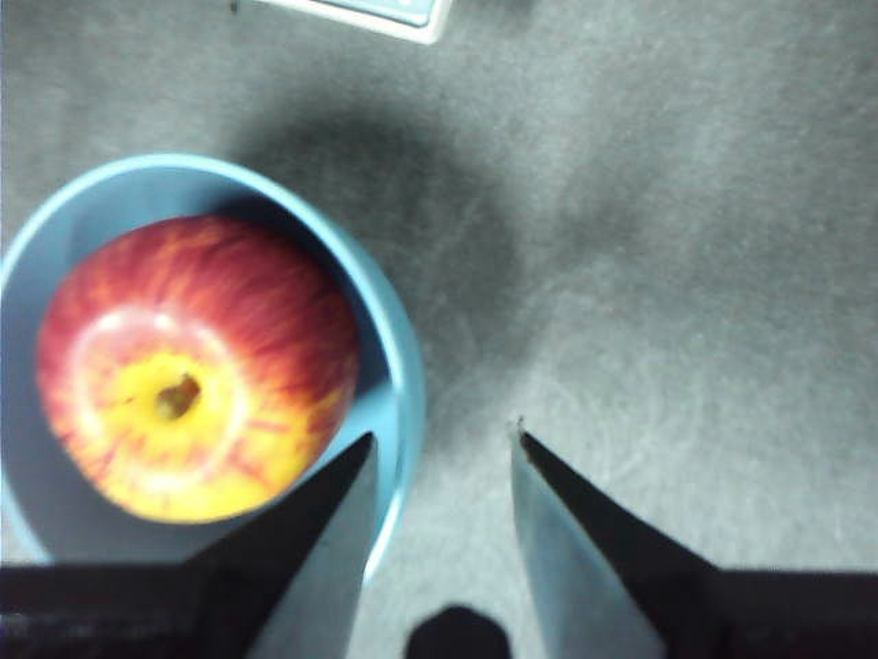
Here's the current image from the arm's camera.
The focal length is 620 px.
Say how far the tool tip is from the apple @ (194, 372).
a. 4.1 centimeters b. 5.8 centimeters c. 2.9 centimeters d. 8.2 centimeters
b. 5.8 centimeters

